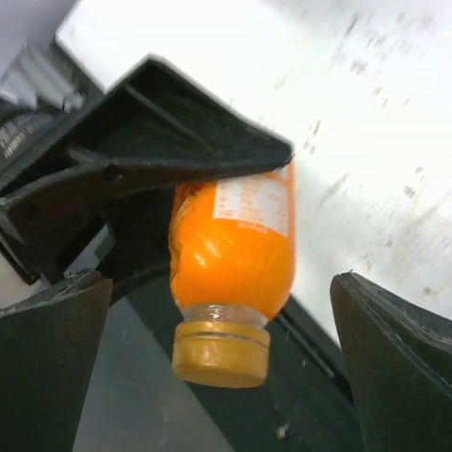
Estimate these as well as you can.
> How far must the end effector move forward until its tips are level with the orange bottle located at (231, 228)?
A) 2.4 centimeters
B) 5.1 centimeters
A) 2.4 centimeters
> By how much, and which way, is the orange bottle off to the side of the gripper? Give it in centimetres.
right by 0.5 centimeters
